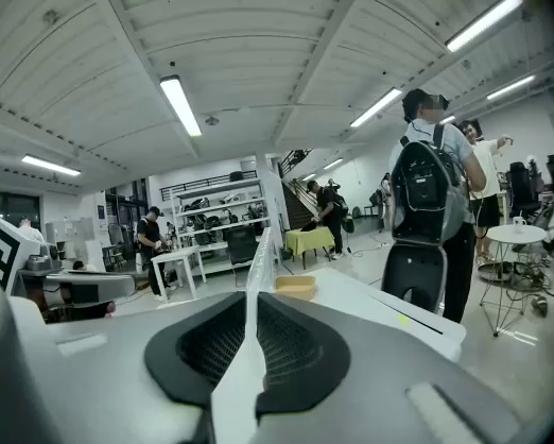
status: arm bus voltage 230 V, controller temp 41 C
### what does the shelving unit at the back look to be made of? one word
metal

### Are the camera and pixel <218, 271> less than 18 ft apart?
yes

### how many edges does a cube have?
12 edges

### So how far away from us is the spot at <296, 285> in this picture, in feet?
2.0 ft

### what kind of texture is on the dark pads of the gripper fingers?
ridged, grid-like texture

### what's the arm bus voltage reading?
230 V

### Which is farther from the spot the photo was taken from, pixel <223, 146> or pixel <225, 129>?
pixel <223, 146>

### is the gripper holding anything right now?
no, nothing visible

